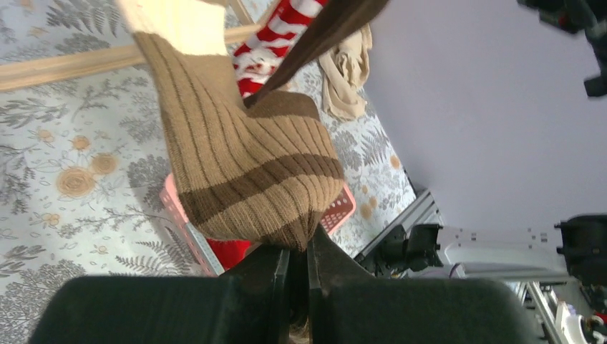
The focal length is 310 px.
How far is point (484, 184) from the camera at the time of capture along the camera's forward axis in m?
0.834

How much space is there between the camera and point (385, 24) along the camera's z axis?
2.803 ft

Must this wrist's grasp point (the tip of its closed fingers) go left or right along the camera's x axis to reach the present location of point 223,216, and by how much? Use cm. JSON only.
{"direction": "left", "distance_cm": 2.3}

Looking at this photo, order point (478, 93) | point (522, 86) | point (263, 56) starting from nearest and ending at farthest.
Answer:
1. point (263, 56)
2. point (522, 86)
3. point (478, 93)

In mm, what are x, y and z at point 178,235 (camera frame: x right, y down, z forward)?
(-188, 89, 456)

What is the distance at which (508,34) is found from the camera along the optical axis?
0.686 m

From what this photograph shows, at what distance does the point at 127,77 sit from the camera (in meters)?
0.476

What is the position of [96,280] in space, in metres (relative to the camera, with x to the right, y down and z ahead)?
(-0.023, 0.012, 0.033)

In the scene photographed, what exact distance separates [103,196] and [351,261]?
432 mm

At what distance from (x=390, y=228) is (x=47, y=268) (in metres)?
0.665

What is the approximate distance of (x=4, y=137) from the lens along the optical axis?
14.36 inches

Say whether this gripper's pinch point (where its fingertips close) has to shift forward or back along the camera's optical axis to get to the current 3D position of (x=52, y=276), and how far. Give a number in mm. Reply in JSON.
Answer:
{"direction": "forward", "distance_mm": 206}

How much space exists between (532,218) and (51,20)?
106.3 cm

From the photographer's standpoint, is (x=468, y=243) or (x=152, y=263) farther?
(x=468, y=243)

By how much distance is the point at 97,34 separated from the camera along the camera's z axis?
466 mm

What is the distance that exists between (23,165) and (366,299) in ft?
1.579

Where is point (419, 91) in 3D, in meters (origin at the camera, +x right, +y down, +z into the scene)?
(0.322, -0.235, 0.860)

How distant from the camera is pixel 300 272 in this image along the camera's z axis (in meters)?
0.091

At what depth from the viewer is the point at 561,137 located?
68.8cm

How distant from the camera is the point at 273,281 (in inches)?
2.67

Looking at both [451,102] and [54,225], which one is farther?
[451,102]

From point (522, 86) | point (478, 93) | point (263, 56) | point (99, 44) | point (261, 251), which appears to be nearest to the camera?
point (261, 251)

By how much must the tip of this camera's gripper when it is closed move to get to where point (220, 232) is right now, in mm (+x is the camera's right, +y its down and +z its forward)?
(-24, -1, -53)

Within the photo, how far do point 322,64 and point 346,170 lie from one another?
278mm

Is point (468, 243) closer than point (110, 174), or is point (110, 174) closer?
point (110, 174)

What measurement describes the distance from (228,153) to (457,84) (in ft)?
2.759

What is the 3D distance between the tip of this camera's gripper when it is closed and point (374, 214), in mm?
631
